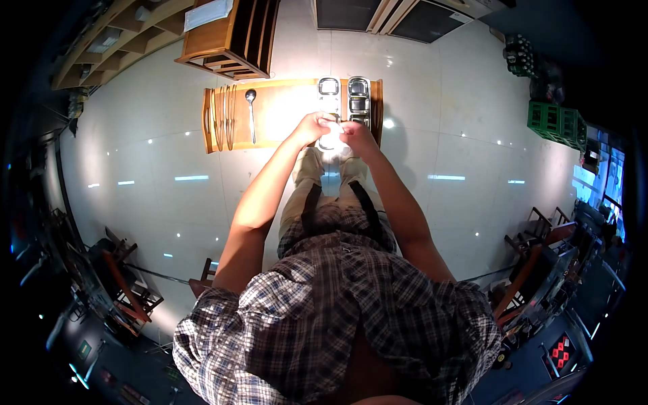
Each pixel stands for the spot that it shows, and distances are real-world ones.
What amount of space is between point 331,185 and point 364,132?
0.976 metres

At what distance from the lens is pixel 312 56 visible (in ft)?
3.694

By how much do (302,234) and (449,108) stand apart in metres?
1.480

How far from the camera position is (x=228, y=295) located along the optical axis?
0.677 ft

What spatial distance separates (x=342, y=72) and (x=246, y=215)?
1.258 meters

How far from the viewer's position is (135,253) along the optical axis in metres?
1.784

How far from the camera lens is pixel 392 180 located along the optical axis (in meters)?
0.428

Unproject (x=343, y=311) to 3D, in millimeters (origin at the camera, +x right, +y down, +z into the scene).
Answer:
(20, 120, 189)

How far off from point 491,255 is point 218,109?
3049 millimetres

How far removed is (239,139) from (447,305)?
78.9 cm

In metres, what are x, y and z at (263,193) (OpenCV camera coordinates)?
(-0.113, -0.003, 0.382)

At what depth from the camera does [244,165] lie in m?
1.405

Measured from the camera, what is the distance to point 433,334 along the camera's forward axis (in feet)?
0.498

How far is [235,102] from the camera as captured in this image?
665 millimetres

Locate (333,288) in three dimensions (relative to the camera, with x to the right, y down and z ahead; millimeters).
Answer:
(11, 105, 216)

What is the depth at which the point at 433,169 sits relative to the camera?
4.611 feet

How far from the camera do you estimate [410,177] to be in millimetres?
1405
